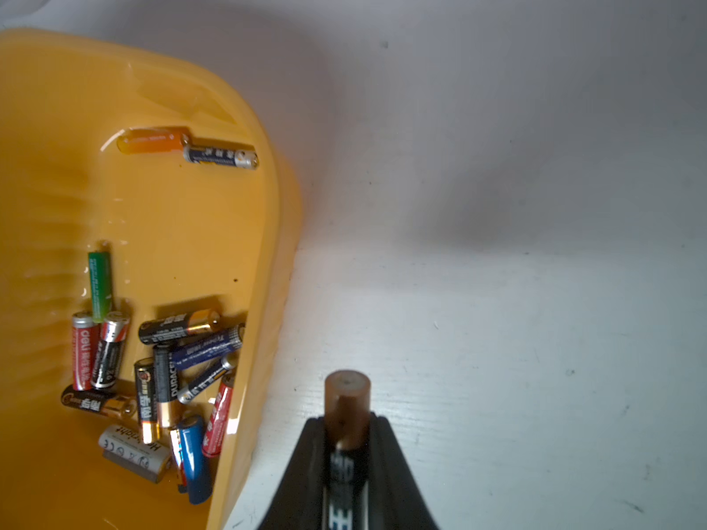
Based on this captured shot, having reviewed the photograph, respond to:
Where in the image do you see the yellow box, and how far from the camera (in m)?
(10, 183), 0.147 m

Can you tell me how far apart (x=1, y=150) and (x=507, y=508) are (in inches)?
12.56

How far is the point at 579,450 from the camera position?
0.16 metres

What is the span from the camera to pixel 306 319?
0.17 m

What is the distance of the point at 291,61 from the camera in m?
0.16

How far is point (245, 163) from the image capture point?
0.535 feet

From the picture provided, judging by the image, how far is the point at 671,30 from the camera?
0.455 ft

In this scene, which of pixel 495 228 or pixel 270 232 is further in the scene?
pixel 495 228

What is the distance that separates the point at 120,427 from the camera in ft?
0.63

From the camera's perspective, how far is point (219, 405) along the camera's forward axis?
17.2 cm

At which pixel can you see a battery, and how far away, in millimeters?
(347, 390), 79 millimeters

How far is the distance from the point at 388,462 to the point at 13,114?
0.22 meters

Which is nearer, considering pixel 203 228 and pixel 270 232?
pixel 270 232

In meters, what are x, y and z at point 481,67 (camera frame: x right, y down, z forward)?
(0.063, -0.091, 0.149)

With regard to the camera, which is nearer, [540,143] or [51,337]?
[540,143]

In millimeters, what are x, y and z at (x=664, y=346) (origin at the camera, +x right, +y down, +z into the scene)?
(152, 37, 152)

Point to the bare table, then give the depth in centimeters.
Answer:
(560, 321), 15.7 centimeters

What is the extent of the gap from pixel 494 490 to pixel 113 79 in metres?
0.29

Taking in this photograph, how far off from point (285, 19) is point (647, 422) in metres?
0.27

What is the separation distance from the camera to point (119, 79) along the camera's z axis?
142 millimetres
